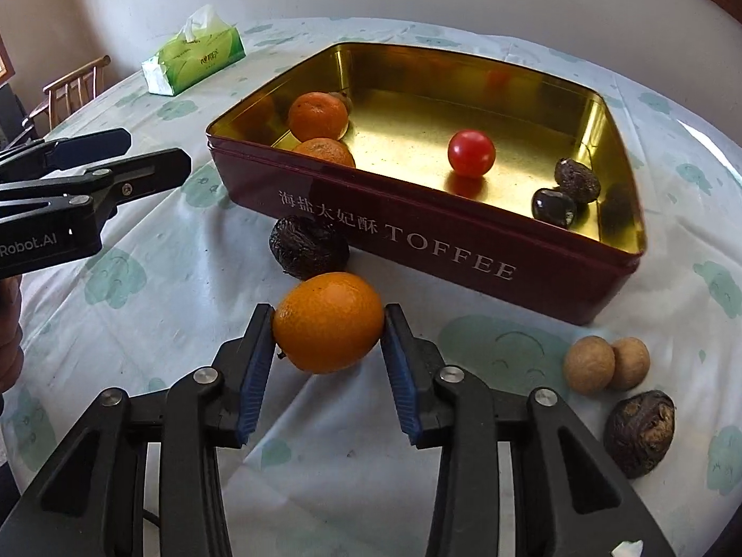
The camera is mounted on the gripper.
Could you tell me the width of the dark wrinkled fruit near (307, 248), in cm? Probably around 4 centimeters.
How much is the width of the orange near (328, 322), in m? Just about 0.04 meters.
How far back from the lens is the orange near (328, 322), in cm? Roughly 10 centimeters.
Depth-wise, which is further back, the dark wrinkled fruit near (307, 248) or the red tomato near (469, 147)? The red tomato is further away.
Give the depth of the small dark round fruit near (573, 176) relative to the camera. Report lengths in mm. Roughly 150 millimeters.
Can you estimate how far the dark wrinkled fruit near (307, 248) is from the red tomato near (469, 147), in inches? Just about 4 inches.
